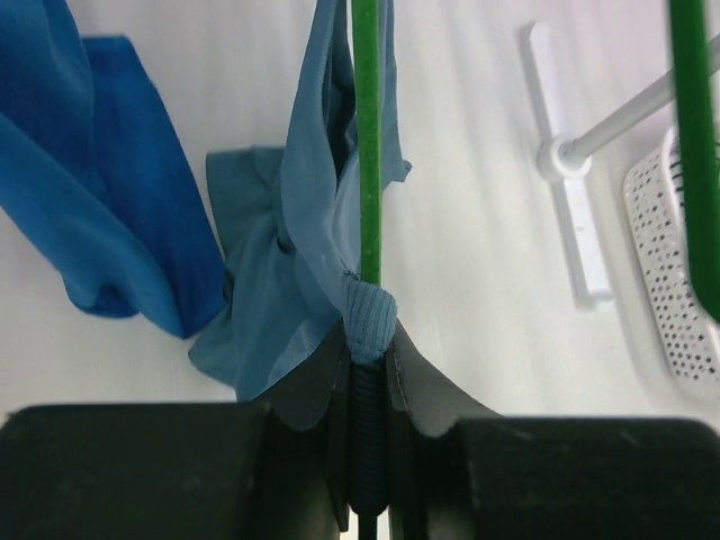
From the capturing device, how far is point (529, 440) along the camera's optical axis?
3.2cm

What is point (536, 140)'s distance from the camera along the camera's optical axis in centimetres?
54.8

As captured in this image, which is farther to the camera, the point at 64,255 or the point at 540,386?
the point at 540,386

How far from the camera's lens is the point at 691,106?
0.147m

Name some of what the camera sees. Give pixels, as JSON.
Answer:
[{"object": "hanger", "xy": [368, 135]}]

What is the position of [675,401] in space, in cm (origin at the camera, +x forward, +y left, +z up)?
(52.3, -37.3, -15.7)

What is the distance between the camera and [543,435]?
0.032 m

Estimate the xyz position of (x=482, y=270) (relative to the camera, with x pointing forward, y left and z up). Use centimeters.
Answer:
(49.4, -13.1, 0.0)

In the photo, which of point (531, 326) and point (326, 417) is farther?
point (531, 326)

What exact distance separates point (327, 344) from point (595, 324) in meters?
0.494

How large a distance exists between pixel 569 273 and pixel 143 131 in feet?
1.607

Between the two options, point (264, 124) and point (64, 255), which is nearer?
point (64, 255)

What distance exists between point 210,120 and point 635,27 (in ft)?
2.020

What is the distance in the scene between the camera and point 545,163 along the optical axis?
1.741 ft

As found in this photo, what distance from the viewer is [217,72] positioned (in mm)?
465

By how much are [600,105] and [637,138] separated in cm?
6.9

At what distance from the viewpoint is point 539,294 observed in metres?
0.505

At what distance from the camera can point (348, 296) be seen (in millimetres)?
114
